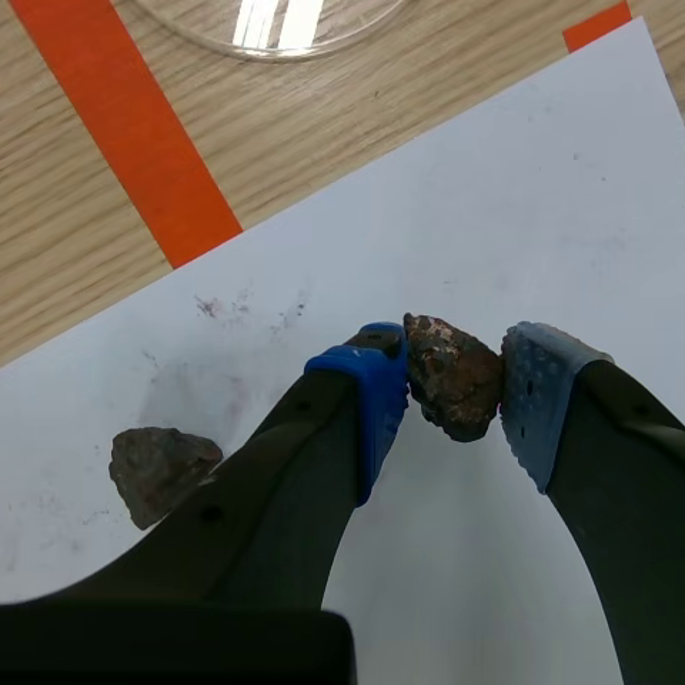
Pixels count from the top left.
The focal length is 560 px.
Of the white paper at pixel (561,213) and the smaller grey mineral at pixel (160,471), the one with the larger depth is the white paper.
The estimated width of the brown mineral at pixel (453,376) is 2.3 cm.
Going straight from the smaller grey mineral at pixel (160,471) to the white paper at pixel (561,213) covers 12.1 cm.
